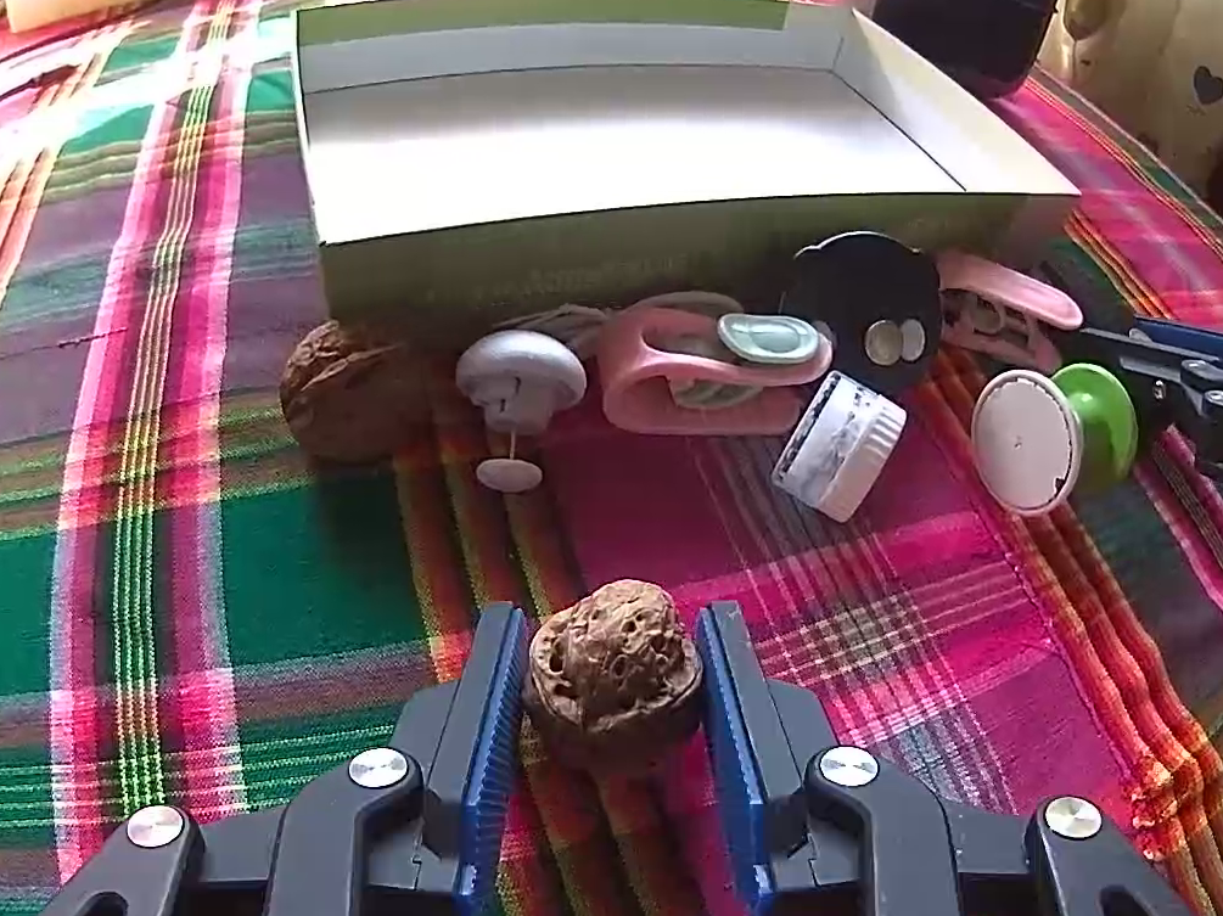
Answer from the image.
[request] Pick the nearer of the walnut at x=617, y=669 and the shallow green-and-white box.
[reply] the walnut
[request] Would a ruler show the walnut at x=617, y=669 as wider than 0.41 inches? (Y/N)
[reply] Y
